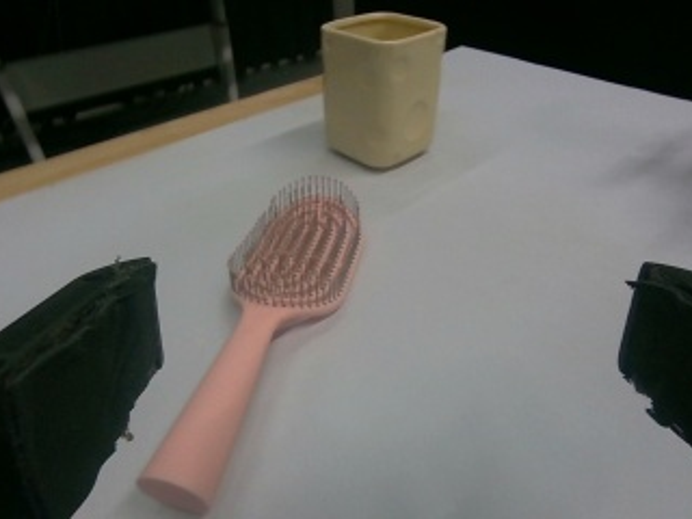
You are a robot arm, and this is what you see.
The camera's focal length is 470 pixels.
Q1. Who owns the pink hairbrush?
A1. I can't tell from the photo who owns it.

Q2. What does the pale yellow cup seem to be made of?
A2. Glazed ceramic, by the look of it

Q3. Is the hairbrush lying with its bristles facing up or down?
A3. The hairbrush is lying with its bristles facing up.

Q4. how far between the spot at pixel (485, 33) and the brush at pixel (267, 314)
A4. Approximately 0.742 metres.

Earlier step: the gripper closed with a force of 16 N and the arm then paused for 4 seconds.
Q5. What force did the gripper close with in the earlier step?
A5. The gripper closed with a force of 16 N.

